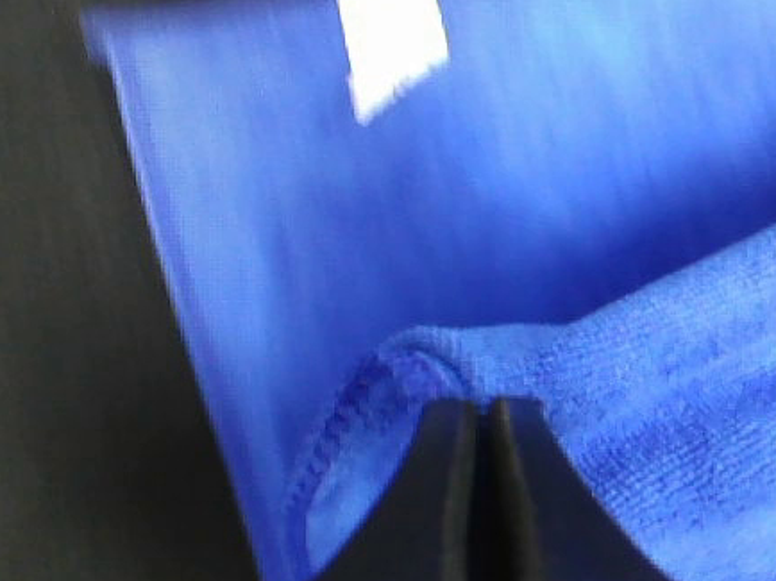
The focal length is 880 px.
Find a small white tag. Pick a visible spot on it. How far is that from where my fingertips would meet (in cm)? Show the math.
Where the fingertips would meet: pixel (477, 464), depth: about 12.1 cm
Small white tag: pixel (392, 16), depth: about 23.1 cm
Forward = object depth - fingertip depth = 23.1 - 12.1 = 11.0 cm
Right of the fingertips: about -2.2 cm
Down from the fingertips: about -8.8 cm
Distance = sqrt(forward^2 + right^2 + down^2) = sqrt(11.0^2 + (-2.2)^2 + (-8.8)^2) = 14.3 cm
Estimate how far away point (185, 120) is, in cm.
21.6
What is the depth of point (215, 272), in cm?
21.3
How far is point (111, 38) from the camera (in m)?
0.216
